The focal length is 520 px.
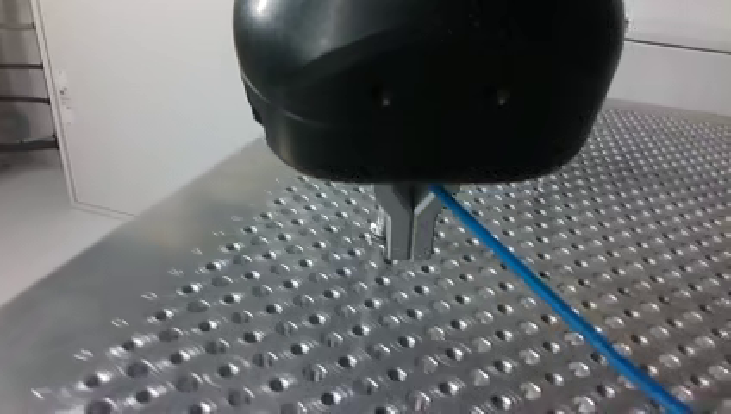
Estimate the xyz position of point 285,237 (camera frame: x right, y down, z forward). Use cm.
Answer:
(-4.8, 0.8, 28.8)

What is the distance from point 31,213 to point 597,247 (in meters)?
1.697

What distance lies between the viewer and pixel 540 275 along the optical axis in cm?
28.3

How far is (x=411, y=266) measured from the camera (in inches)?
10.73

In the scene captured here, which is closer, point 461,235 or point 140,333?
point 140,333

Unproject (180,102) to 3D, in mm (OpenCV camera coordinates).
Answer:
(-496, -313, 1363)

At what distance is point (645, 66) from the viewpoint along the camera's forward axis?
105.5cm

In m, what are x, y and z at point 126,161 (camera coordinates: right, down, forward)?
(-0.698, -0.177, 1.499)

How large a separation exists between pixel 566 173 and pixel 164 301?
1.044 ft

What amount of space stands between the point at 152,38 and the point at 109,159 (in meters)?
0.403

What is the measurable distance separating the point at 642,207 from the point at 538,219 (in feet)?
0.297

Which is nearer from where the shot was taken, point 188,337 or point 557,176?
point 188,337

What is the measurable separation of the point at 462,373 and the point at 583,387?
48mm

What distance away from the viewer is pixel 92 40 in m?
1.355

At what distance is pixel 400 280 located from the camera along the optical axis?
10.22 inches

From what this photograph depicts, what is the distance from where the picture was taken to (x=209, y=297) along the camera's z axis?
23.3 cm

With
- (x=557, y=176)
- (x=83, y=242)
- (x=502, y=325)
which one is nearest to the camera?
(x=502, y=325)

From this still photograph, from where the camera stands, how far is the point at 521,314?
245 mm

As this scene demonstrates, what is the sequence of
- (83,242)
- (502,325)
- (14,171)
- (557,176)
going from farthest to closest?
(14,171), (83,242), (557,176), (502,325)

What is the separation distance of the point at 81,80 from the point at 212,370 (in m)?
1.489

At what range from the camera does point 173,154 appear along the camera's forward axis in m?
1.442

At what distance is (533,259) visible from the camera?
0.292 m
